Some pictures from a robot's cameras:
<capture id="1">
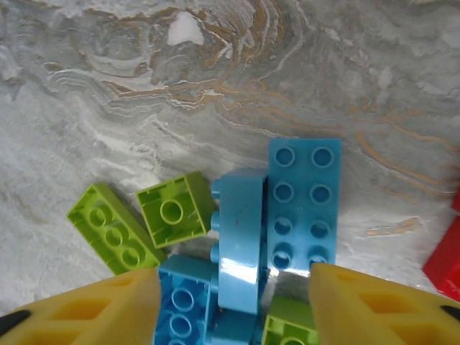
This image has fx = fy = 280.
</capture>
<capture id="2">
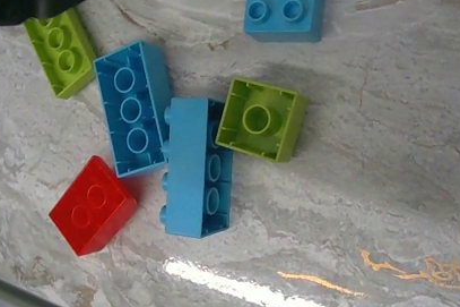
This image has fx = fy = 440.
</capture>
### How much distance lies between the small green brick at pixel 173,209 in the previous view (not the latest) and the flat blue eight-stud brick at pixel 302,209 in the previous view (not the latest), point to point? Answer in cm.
The distance is about 6.7 cm.

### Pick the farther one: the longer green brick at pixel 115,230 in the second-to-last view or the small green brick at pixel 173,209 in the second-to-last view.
I'd go with the longer green brick.

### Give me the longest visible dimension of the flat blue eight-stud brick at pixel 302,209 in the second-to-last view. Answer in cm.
About 6.4 cm.

